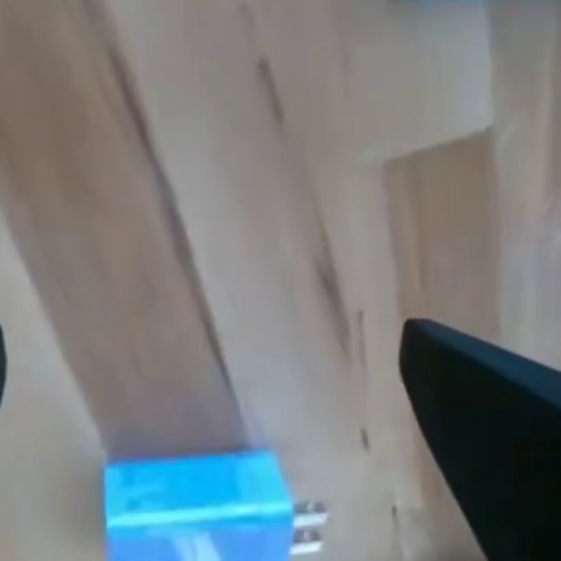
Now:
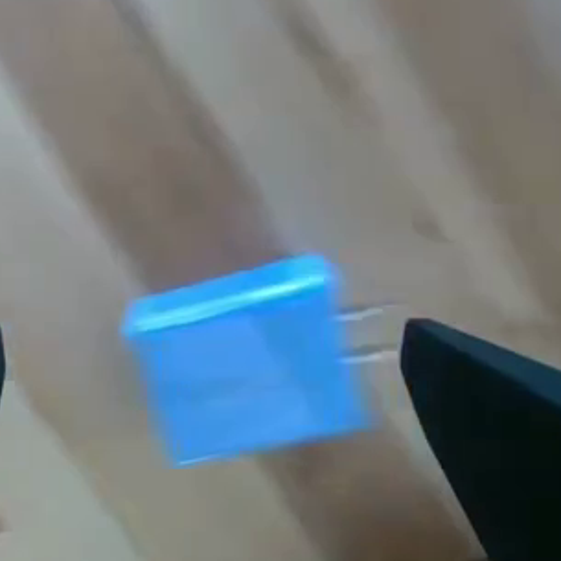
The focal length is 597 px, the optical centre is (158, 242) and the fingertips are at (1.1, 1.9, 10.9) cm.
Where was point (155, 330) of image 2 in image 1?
[127, 527]
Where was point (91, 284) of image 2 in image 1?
[52, 437]
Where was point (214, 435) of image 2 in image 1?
out of view
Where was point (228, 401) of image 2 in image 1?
out of view
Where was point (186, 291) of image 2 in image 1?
[151, 472]
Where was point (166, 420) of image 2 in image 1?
out of view
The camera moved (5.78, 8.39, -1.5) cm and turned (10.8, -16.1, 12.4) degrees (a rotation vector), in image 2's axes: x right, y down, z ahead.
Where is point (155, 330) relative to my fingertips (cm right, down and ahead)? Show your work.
In image 1: (127, 527)
Lens distortion: small
Without the rotation = (127, 527) rotated by (-10.8, 16.1, -12.4) degrees = (391, 678)
Parallax in y = 678 - 330 = 348 px
Pixels from centre = 678 - 242 = 436 px
Depth = (focal length * move down - pixels from centre * move ahead) / parallax = (597 * 8.39 - 436 * (-1.5)) / 348 = (5008.83 - (-654)) / 348 = 5662.83 / 348 = 16.3 cm
Right of the camera = (x - centre x) * depth / focal length = (155 - 158) * 16.3 / 597 = -0.1 cm
Down from the camera = (y - centre y) * depth / focal length = (330 - 242) * 16.3 / 597 = 2.4 cm
From the fingertips = (right, down, depth) - fingertips = (-0.1, 2.4, 16.3) - (1.1, 1.9, 10.9) = (-1.2, 0.5, 5.4) cm
Between the fingers? no
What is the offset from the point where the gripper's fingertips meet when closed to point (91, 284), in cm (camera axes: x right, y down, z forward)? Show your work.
In image 1: (52, 437)
Lens distortion: small
Without the rotation = (52, 437) rotated by (-10.8, 16.1, -12.4) degrees = (280, 573)
Parallax in y = 573 - 284 = 289 px
Pixels from centre = 573 - 242 = 331 px
Depth = (focal length * move down - pixels from centre * move ahead) / parallax = (597 * 8.39 - 331 * (-1.5)) / 289 = (5008.83 - (-496.5)) / 289 = 5505.33 / 289 = 19.0 cm
Right of the camera = (x - centre x) * depth / focal length = (91 - 158) * 19.0 / 597 = -2.1 cm
Down from the camera = (y - centre y) * depth / focal length = (284 - 242) * 19.0 / 597 = 1.3 cm
From the fingertips = (right, down, depth) - fingertips = (-2.1, 1.3, 19.0) - (1.1, 1.9, 10.9) = (-3.2, -0.6, 8.1) cm
Between the fingers? no
